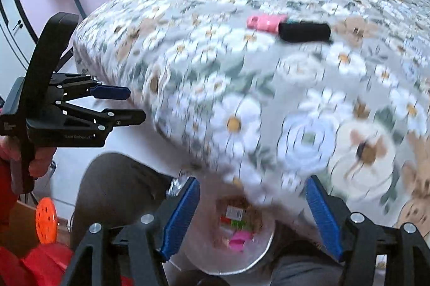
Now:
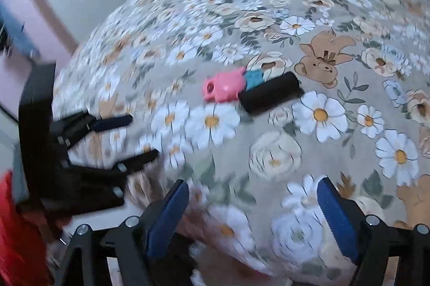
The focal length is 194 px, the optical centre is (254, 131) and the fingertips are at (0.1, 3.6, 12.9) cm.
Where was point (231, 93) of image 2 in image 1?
[271, 26]
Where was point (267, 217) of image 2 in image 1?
[280, 114]
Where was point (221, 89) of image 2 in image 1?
[264, 22]
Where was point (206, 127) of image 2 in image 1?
[244, 40]
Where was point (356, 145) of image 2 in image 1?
[371, 86]
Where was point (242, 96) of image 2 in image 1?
[282, 26]
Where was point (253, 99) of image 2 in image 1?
[291, 29]
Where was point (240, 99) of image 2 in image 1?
[279, 29]
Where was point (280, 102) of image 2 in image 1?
[312, 41]
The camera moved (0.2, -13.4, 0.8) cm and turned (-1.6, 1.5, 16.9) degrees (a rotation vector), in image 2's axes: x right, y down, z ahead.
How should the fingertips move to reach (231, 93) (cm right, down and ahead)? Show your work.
Same point in image 1: (271, 26)
Lens distortion: too large to triangulate
Depth ~ 29.0 cm
Right of the camera ~ -3.6 cm
Down from the camera ~ -5.9 cm
Offset = (right, down, depth) - fingertips = (-3.6, -5.9, 29.0) - (0.1, 3.6, 12.9) = (-3.7, -9.5, 16.1) cm
Between the fingers? no
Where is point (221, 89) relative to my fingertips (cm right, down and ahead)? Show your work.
Same point in image 1: (264, 22)
Lens distortion: too large to triangulate
Depth ~ 29.3 cm
Right of the camera ~ -5.2 cm
Down from the camera ~ -6.6 cm
Offset = (right, down, depth) - fingertips = (-5.2, -6.6, 29.3) - (0.1, 3.6, 12.9) = (-5.3, -10.2, 16.4) cm
Between the fingers? no
